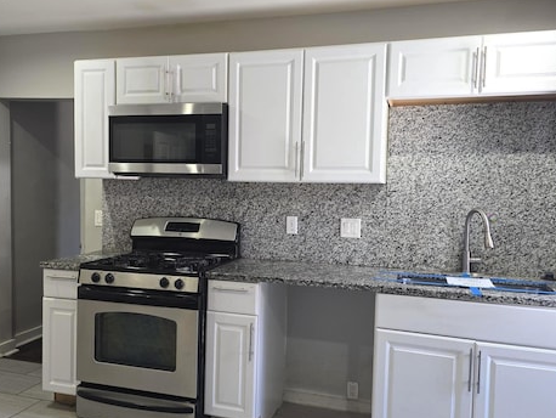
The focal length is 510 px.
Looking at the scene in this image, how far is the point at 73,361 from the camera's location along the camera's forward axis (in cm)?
298

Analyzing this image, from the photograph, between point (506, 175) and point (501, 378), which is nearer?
point (501, 378)

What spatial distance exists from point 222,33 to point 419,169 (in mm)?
1560

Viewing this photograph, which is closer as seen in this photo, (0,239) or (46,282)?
(46,282)

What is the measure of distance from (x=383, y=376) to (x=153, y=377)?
1.23 meters

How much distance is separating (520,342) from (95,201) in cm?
290

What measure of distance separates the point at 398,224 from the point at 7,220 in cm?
307

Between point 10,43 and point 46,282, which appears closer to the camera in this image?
point 46,282

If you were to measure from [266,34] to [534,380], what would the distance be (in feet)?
8.07

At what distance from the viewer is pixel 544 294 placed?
2.42 metres

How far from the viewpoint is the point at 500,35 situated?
2.58 meters

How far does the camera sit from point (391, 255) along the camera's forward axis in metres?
3.12

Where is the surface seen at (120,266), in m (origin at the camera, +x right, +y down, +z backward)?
(-0.89, 0.32, -2.81)

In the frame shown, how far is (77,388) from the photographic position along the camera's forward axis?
292 cm

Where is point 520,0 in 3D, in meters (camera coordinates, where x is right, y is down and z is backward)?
(1.35, -1.17, -2.90)

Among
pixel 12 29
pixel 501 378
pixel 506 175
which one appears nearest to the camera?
pixel 501 378

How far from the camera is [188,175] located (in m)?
3.01

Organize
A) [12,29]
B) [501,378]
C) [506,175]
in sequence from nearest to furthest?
[501,378] → [506,175] → [12,29]

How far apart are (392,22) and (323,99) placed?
700 millimetres

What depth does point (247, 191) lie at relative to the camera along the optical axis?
11.0 feet

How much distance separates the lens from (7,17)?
3369mm

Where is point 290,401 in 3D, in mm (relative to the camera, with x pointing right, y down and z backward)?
(81, 1262, -3320)

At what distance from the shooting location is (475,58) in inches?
103
